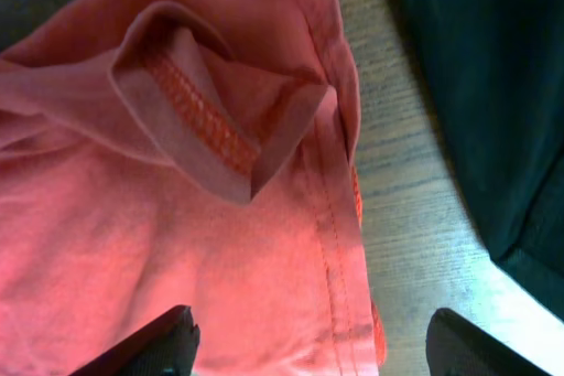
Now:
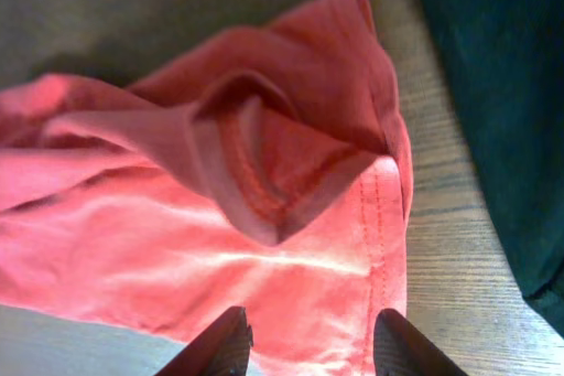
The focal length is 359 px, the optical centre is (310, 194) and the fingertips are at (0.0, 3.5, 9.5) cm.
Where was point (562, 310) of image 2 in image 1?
[527, 266]
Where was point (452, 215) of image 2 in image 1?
[418, 189]
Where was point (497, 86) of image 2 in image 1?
[470, 47]
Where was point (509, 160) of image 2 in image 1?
[476, 123]
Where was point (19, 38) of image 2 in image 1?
out of view
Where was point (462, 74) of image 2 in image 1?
[432, 36]
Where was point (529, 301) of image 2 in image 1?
[498, 263]
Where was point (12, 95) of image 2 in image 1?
out of view
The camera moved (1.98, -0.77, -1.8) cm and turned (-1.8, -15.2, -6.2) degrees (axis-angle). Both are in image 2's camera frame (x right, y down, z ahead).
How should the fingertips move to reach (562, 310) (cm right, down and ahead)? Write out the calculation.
Match in image 1: (527, 266)
Lens distortion: small
With the camera's turn undone = (527, 266) rotated by (1.8, 15.2, 6.2) degrees = (672, 304)
Parallax in x = 672 - 562 = 110 px
Pixels from centre = 672 - 310 = 362 px
Depth = (focal length × move right - pixels from centre × move ahead) / parallax = (359 × 1.98 - 362 × (-1.8)) / 110 = (710.82 - (-651.6)) / 110 = 1362.42 / 110 = 12.4 cm
Right of the camera = (x - centre x) × depth / focal length = (562 - 310) × 12.4 / 359 = 8.7 cm
Down from the camera = (y - centre y) × depth / focal length = (310 - 194) × 12.4 / 359 = 4.0 cm
Offset = (right, down, depth) - fingertips = (8.7, 4.0, 12.4) - (0.0, 3.5, 9.5) = (8.7, 0.5, 2.9) cm
Between the fingers? no
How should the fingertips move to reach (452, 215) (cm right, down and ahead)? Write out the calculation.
Match in image 1: (418, 189)
Lens distortion: small
With the camera's turn undone = (418, 189) rotated by (1.8, 15.2, 6.2) degrees = (534, 195)
Parallax in x = 534 - 452 = 82 px
Pixels from centre = 534 - 310 = 224 px
Depth = (focal length × move right - pixels from centre × move ahead) / parallax = (359 × 1.98 - 224 × (-1.8)) / 82 = (710.82 - (-403.2)) / 82 = 1114.02 / 82 = 13.6 cm
Right of the camera = (x - centre x) × depth / focal length = (452 - 310) × 13.6 / 359 = 5.4 cm
Down from the camera = (y - centre y) × depth / focal length = (215 - 194) × 13.6 / 359 = 0.8 cm
Offset = (right, down, depth) - fingertips = (5.4, 0.8, 13.6) - (0.0, 3.5, 9.5) = (5.4, -2.7, 4.1) cm
Between the fingers? no
